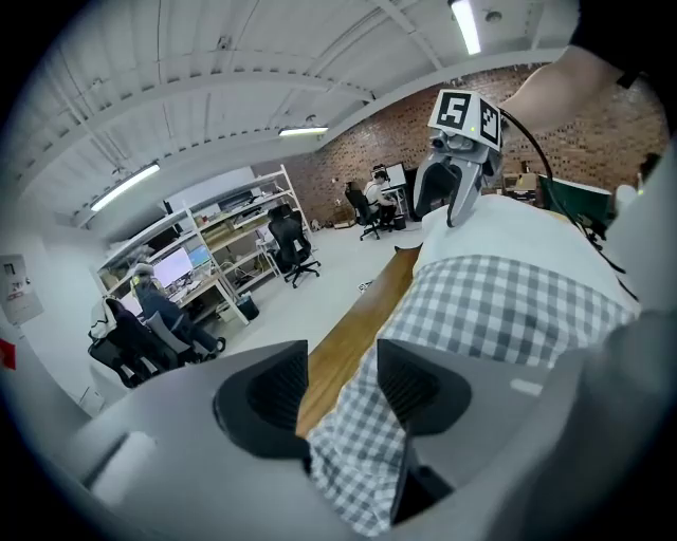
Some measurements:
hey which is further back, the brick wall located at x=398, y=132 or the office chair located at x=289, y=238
The brick wall.
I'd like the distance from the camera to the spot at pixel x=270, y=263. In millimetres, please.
~2663 mm.
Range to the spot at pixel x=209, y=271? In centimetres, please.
~157.1 cm.
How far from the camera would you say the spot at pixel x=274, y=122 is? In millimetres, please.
~2364 mm.
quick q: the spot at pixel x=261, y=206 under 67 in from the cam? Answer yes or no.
No.
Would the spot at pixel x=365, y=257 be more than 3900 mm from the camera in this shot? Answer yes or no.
No.
